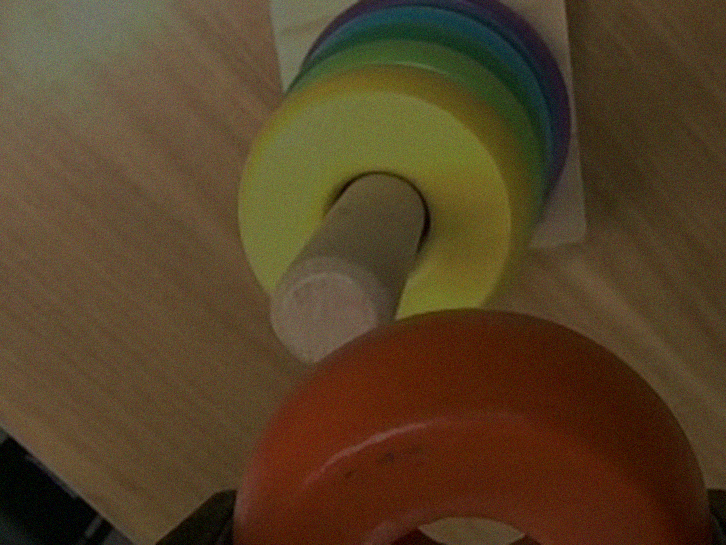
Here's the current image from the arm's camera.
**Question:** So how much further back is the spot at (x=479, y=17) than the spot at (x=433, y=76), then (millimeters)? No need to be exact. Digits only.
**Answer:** 56

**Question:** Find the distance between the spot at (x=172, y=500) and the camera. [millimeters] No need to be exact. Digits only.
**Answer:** 326

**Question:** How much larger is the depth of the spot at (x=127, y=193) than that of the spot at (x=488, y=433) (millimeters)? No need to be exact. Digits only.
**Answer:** 215

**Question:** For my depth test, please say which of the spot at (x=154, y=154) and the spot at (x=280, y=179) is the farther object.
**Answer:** spot at (x=154, y=154)

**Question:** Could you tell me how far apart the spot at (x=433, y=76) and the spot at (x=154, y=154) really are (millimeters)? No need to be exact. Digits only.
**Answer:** 157

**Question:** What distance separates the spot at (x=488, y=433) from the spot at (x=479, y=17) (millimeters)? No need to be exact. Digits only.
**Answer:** 152

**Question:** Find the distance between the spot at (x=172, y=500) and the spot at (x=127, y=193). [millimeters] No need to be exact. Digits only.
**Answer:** 110

